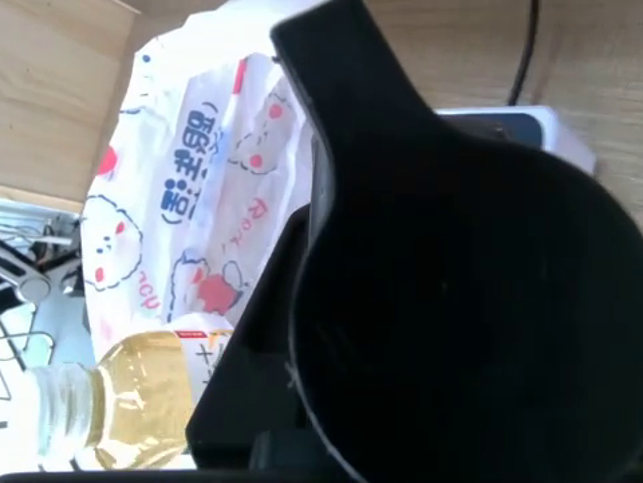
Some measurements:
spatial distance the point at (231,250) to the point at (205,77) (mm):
143
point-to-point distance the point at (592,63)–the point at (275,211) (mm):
244
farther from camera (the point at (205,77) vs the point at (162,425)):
point at (205,77)
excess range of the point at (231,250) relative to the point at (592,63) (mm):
171
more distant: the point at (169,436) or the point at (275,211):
point at (275,211)
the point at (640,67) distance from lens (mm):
201
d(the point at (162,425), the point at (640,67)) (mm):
282
